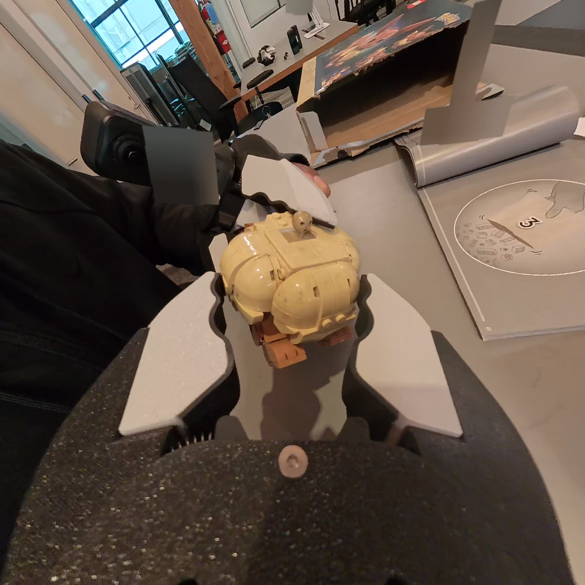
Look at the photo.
distance from camera to the brick model located at column 289, row 281 (inches)? Digits only. 4.3
I'd like the distance from the camera to point column 551, row 198. In inches, please. Digits only. 8.2
How distant is the brick model located at column 289, row 281 from point column 62, row 204 (inches)? Digits only. 12.5
Compared to point column 125, row 406, how much farther from the lens is point column 414, row 122 (inches)? Digits only. 10.6
